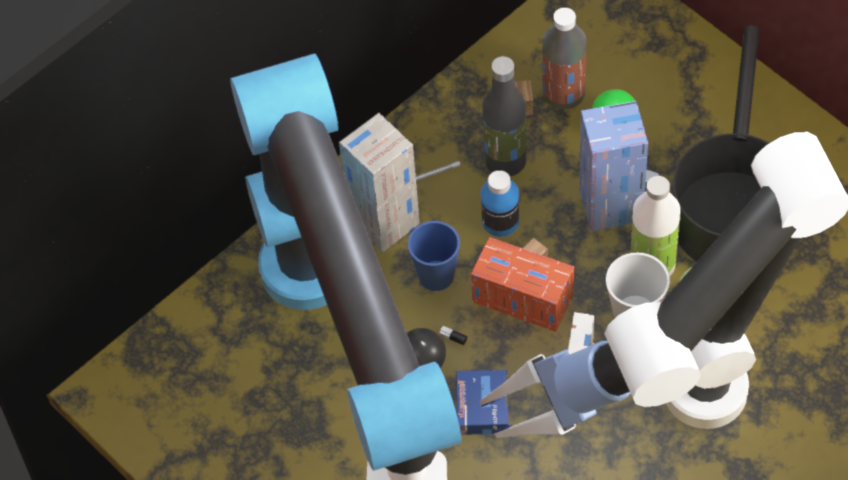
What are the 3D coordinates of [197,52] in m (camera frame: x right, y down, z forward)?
(-0.310, -0.256, 3.320)

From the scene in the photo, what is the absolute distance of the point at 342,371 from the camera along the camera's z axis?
3301mm

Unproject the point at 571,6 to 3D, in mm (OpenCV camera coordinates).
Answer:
(219, -346, 3603)

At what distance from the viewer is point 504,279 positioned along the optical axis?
3.274 m

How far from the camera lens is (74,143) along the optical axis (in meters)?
3.239

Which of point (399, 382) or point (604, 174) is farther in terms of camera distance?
point (604, 174)

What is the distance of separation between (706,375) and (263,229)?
608 mm

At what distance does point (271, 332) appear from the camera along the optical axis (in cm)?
333.8

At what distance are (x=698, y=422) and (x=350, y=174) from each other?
0.575 meters

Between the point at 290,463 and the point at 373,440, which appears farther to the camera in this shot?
the point at 290,463

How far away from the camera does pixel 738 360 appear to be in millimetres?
3102

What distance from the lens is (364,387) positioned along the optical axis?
2.788 metres

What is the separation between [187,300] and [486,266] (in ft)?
1.391

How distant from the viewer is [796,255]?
336.4 centimetres

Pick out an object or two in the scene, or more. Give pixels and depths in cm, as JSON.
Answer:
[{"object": "plug", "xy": [453, 335], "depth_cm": 330.7}, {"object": "bottle", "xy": [656, 223], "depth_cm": 322.7}]

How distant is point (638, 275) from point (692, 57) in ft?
1.344

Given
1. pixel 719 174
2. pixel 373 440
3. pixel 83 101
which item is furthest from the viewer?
pixel 719 174

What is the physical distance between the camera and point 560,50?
133.56 inches
